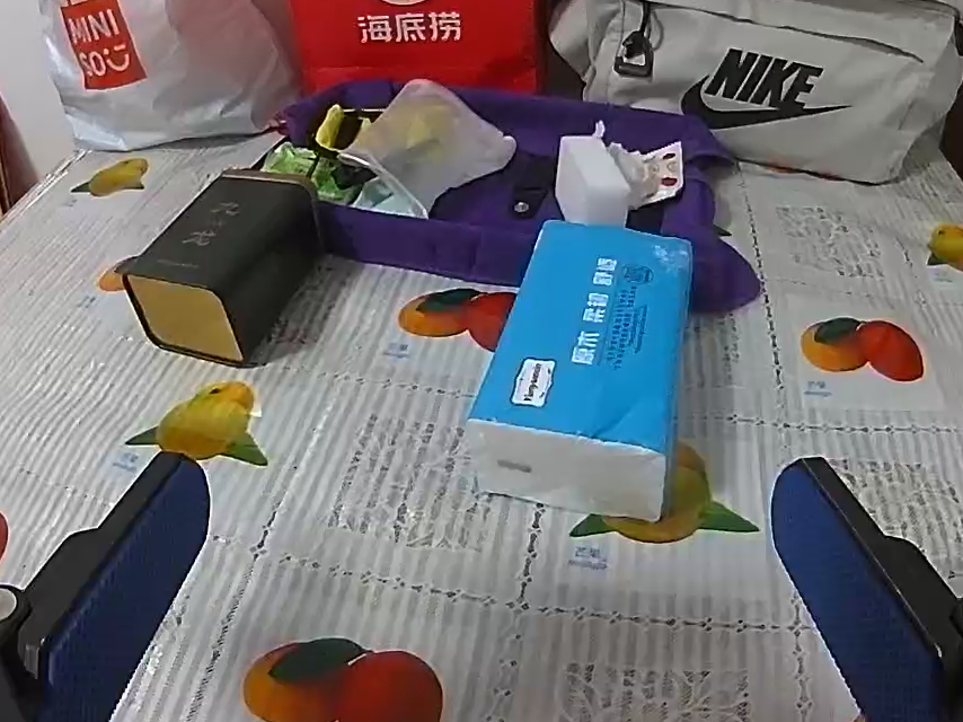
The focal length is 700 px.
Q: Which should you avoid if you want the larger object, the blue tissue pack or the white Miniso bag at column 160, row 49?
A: The blue tissue pack.
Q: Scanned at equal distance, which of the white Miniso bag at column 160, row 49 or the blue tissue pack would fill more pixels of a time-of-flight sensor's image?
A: The white Miniso bag.
